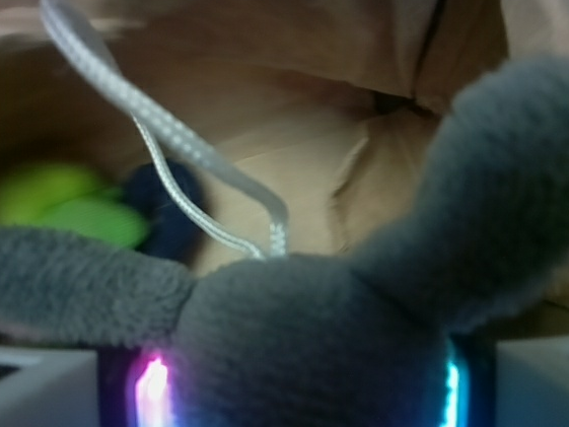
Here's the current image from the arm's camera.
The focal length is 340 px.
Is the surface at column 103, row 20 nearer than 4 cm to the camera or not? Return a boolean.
false
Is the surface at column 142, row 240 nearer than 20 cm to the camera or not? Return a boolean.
true
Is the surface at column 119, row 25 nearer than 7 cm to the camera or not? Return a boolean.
false
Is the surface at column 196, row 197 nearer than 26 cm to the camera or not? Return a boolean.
true
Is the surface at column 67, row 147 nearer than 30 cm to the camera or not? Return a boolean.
true
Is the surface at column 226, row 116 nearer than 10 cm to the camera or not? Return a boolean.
false
